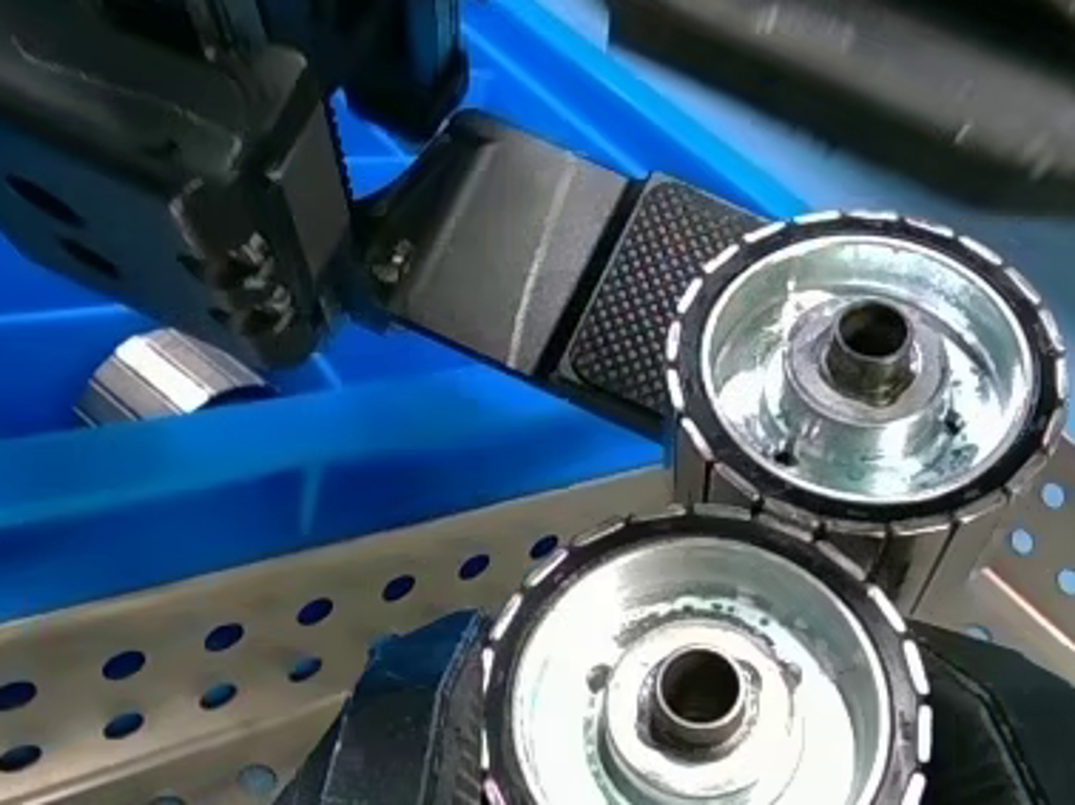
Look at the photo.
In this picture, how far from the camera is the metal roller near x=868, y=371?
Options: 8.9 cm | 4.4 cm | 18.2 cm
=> 8.9 cm
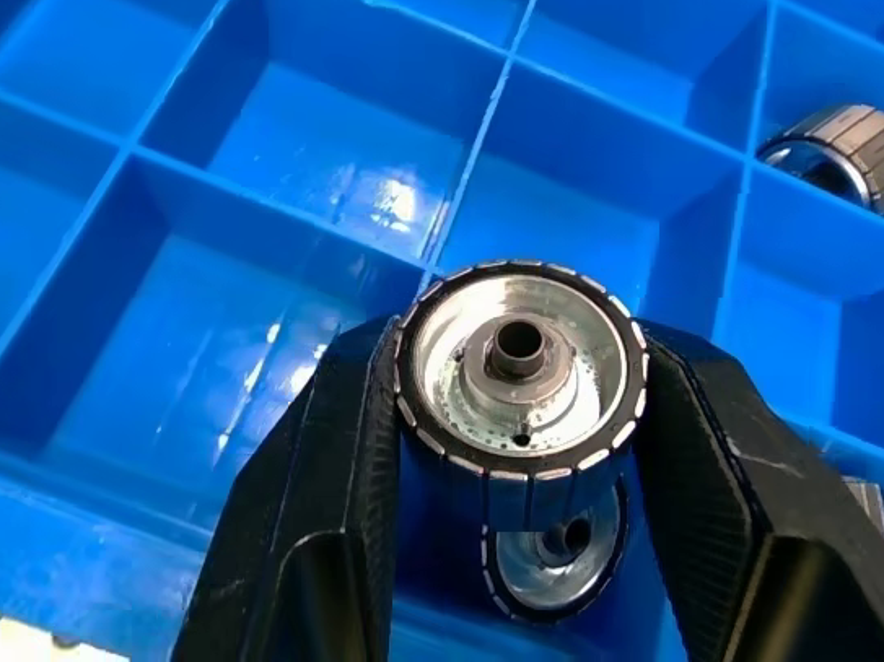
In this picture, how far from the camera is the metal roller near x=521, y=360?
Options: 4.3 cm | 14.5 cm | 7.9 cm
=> 7.9 cm
